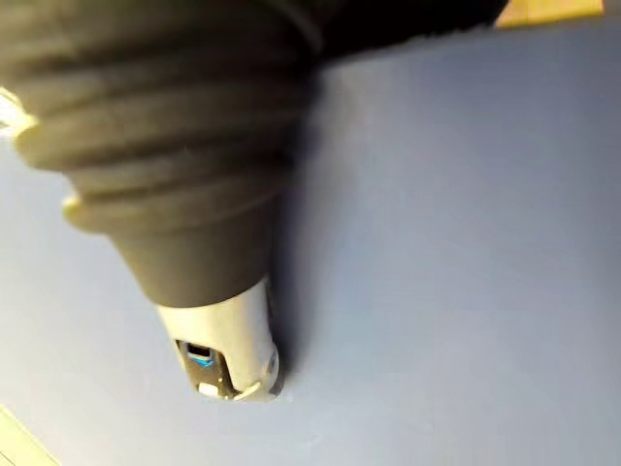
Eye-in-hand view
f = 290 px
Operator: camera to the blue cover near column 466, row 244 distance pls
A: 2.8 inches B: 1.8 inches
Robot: A: 2.8 inches
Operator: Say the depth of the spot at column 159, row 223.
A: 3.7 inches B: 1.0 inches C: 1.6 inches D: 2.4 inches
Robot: D: 2.4 inches
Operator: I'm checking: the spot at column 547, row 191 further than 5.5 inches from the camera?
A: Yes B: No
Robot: B: No
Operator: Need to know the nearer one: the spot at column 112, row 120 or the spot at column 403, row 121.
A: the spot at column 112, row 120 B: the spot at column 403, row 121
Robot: A: the spot at column 112, row 120
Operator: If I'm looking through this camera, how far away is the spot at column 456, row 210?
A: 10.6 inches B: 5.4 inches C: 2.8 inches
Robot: C: 2.8 inches
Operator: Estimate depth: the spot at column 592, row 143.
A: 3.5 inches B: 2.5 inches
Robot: B: 2.5 inches
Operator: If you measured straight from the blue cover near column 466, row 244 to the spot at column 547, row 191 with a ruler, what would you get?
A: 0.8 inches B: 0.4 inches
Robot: A: 0.8 inches
